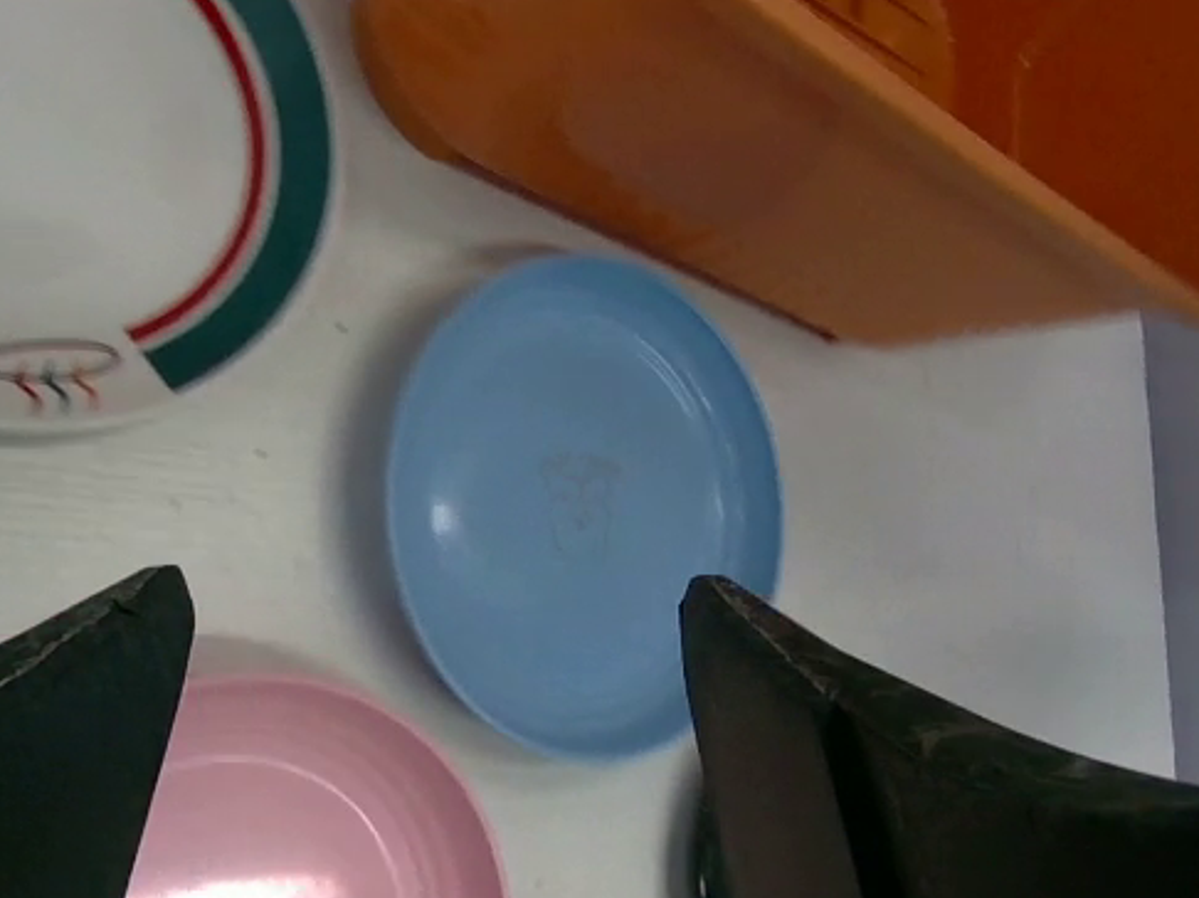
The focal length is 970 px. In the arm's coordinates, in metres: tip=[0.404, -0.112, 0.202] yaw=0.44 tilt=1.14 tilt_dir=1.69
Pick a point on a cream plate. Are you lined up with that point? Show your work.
Cream plate: pixel (16, 181)
Where the gripper would land if it went straight down: (118, 612)
Offset right in the picture ≈ -0.040 m
Offset up in the picture ≈ 0.131 m
Picture right, in the arm's axes = (cos(yaw), sin(yaw)) = (cos(0.44), sin(0.44)) = (0.905, 0.426)
Picture up, in the arm's axes = (-sin(yaw), cos(yaw)) = (-0.426, 0.905)
Move = offset right · picture right + offset up · picture up = -0.040 · (0.905, 0.426) + 0.131 · (-0.426, 0.905) = (-0.092, 0.102) m
Goal = tip + move = (0.404, -0.112) + (-0.092, 0.102) = (0.312, -0.010) m
Distance to move = √((-0.092)² + 0.102²) = 0.137 m
Lined up (within 0.02 m)? 0.137 ≥ 0.02, so no
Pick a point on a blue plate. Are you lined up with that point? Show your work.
Blue plate: pixel (585, 450)
Where the gripper would land if it went straight down: (118, 612)
Offset right in the picture ≈ 0.183 m
Offset up in the picture ≈ 0.070 m
Picture right, in the arm's axes = (cos(yaw), sin(yaw)) = (cos(0.44), sin(0.44)) = (0.905, 0.426)
Picture up, in the arm's axes = (-sin(yaw), cos(yaw)) = (-0.426, 0.905)
Move = offset right · picture right + offset up · picture up = 0.183 · (0.905, 0.426) + 0.070 · (-0.426, 0.905) = (0.136, 0.141) m
Goal = tip + move = (0.404, -0.112) + (0.136, 0.141) = (0.540, 0.029) m
Distance to move = √(0.136² + 0.141²) = 0.196 m
Lined up (within 0.02 m)? 0.196 ≥ 0.02, so no
